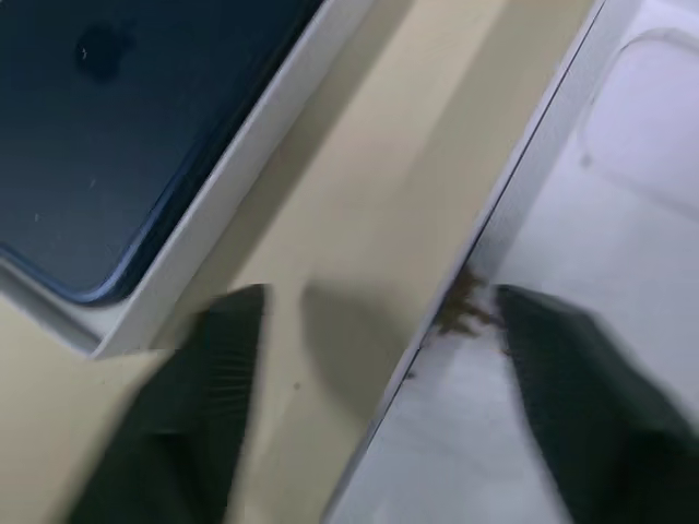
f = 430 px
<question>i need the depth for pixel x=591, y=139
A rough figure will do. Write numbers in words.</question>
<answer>Twelve centimetres.</answer>
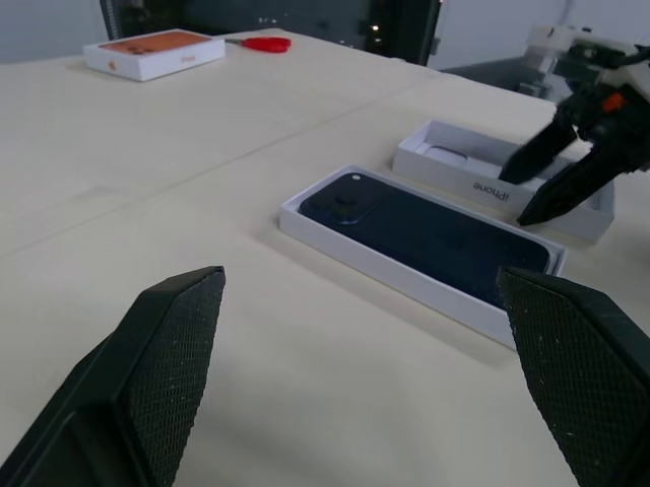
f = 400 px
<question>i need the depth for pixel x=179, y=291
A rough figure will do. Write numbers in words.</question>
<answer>Eight centimetres.</answer>
